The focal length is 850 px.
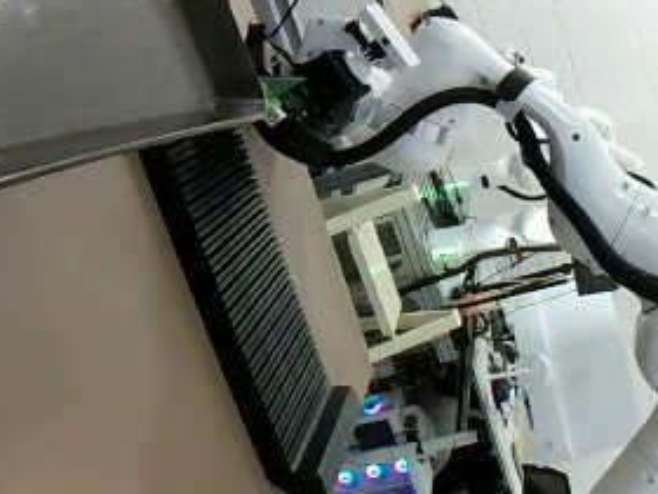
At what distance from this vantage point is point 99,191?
1.952 ft

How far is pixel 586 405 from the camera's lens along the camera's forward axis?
271.3 centimetres

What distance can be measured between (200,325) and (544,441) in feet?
7.59

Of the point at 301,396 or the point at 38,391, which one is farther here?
the point at 301,396

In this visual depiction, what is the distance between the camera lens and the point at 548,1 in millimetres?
4049

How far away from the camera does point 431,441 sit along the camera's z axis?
9.784 feet

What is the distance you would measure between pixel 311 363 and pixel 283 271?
3.79 inches

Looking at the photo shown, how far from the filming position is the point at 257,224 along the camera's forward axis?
0.82 meters

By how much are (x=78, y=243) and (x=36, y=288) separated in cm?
6.6

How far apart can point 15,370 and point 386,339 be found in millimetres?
1873

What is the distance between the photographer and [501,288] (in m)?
2.66

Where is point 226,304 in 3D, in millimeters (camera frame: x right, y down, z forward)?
(-85, 47, 704)

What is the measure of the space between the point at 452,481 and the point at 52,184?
2.83 metres

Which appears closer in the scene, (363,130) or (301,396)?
(301,396)

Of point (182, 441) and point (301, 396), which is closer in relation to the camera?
point (182, 441)

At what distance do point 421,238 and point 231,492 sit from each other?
6.391 ft

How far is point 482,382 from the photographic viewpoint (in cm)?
261.9

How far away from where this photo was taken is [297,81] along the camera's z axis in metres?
0.87

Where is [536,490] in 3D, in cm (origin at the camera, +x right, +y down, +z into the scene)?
(73.7, 85.4, 287.0)

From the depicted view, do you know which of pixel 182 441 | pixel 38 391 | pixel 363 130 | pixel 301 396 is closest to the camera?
pixel 38 391

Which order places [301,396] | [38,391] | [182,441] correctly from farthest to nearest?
[301,396], [182,441], [38,391]

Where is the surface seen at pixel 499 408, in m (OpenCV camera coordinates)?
(0.577, 0.540, 2.810)

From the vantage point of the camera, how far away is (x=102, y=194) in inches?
23.36
